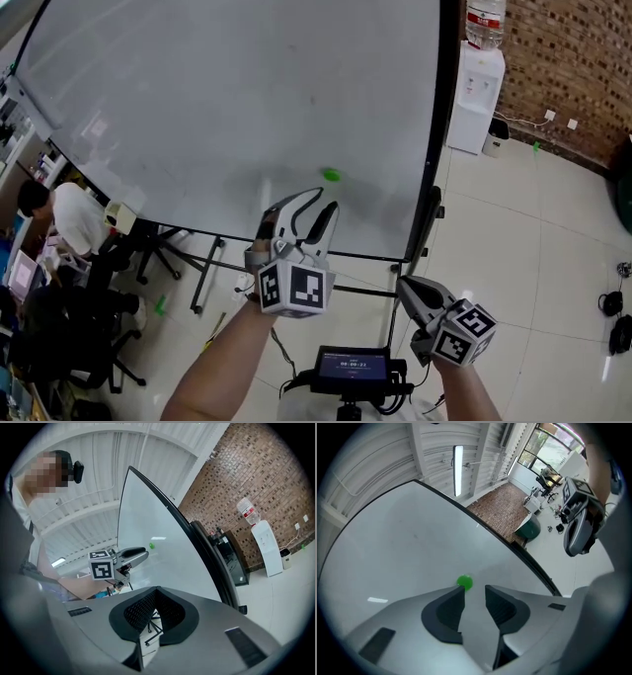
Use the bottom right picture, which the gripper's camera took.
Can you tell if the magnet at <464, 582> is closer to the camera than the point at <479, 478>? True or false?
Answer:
True.
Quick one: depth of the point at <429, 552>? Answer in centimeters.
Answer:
16.9 centimeters.
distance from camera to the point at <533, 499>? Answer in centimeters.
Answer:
251.5 centimeters.
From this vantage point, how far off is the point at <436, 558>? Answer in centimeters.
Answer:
17.0 centimeters.
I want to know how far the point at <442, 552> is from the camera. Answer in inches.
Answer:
7.0 inches.
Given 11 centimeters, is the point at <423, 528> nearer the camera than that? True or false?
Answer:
False.
